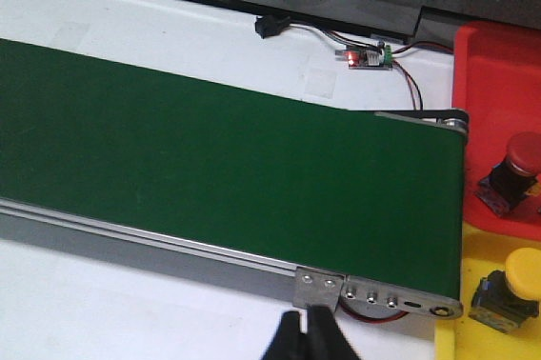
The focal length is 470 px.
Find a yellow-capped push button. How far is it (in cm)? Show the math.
Location: (534, 276)
Edge pixels: (533, 249), (533, 300)
Apparent size = 300 - 249 = 51 px
Real size ~ 3.6 cm
Distance = focal length * real size / apparent size = 470 * 3.6 / 51 = 33.2 cm
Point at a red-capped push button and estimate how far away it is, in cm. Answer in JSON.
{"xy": [530, 151], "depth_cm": 36.6}
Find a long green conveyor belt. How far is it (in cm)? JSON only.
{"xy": [287, 181], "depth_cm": 35.1}
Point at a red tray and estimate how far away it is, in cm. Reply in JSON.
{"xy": [524, 80], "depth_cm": 51.4}
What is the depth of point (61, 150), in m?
0.350
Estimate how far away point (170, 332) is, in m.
0.356
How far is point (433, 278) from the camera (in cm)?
31.7
